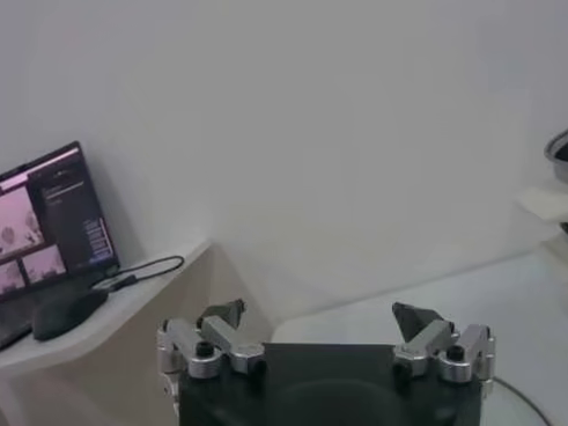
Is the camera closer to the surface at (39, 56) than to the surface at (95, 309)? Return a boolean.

false

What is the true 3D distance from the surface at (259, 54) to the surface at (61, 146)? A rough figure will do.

~434 mm

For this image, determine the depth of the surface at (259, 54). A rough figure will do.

~634 mm

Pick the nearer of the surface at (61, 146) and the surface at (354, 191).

the surface at (354, 191)

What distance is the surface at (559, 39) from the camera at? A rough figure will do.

~529 mm

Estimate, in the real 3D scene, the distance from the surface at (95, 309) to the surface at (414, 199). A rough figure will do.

~508 mm

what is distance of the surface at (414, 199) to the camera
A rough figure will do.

~629 mm

